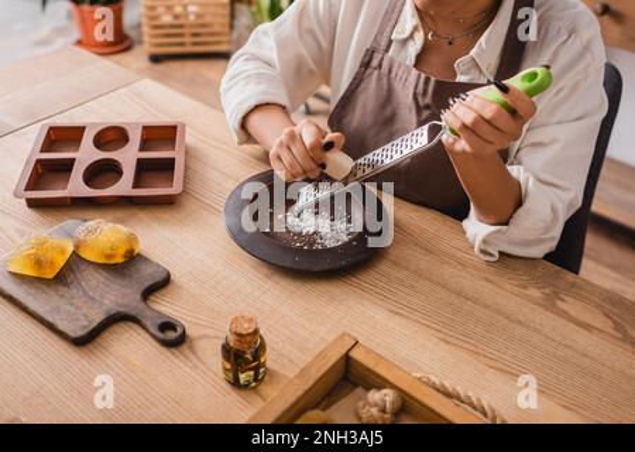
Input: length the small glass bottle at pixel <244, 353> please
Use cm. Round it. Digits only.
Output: 7
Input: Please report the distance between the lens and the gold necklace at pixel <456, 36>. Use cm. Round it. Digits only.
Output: 129
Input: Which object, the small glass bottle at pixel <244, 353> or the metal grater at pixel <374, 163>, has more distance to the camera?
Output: metal grater
